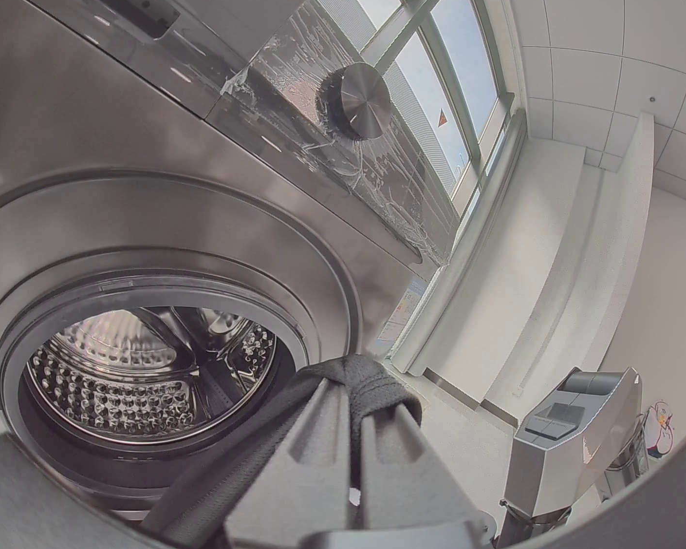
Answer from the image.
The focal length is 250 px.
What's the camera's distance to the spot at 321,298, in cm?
~26.0 cm.

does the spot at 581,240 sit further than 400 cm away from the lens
No.

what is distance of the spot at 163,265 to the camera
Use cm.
~14.7 cm.

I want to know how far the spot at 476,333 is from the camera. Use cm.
~202.2 cm.

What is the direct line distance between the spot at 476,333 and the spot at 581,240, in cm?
~132.7 cm.

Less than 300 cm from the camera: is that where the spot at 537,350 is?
Yes.

